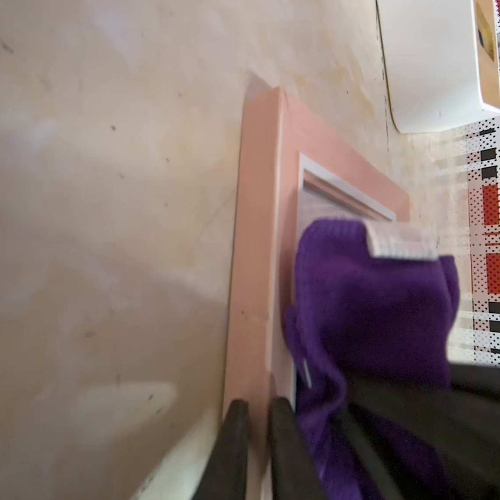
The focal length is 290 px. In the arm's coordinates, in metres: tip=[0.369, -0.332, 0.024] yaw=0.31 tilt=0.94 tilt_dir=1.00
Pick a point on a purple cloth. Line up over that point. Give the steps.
Purple cloth: pixel (370, 319)
Where the gripper would land: (254, 413)
Offset right in the picture ≈ 0.033 m
Offset up in the picture ≈ 0.027 m
Picture right, in the arm's axes = (cos(yaw), sin(yaw)) = (cos(0.31), sin(0.31)) = (0.952, 0.305)
Picture up, in the arm's axes = (-sin(yaw), cos(yaw)) = (-0.305, 0.952)
Move = offset right * picture right + offset up * picture up = 0.033 * (0.952, 0.305) + 0.027 * (-0.305, 0.952) = (0.023, 0.036) m
Goal = tip + move = (0.369, -0.332) + (0.023, 0.036) = (0.392, -0.296) m
Length of the move = sqrt(0.023^2 + 0.036^2) = 0.043 m
Already lined up (within 0.02 m)? 0.043 >= 0.02, so no
